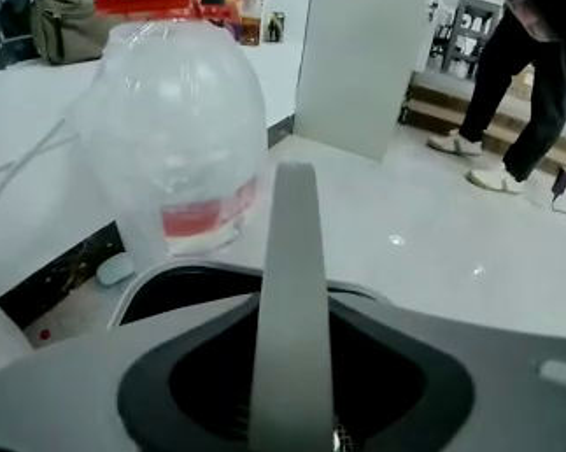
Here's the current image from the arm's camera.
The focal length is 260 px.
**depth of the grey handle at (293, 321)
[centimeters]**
9.8 cm.

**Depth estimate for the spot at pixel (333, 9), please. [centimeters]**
73.5 cm.

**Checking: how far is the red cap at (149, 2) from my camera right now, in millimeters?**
178 mm.

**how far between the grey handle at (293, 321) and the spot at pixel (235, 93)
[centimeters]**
28.7 cm.

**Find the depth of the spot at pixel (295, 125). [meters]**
1.110 m.

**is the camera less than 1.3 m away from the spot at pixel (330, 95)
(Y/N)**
Y.

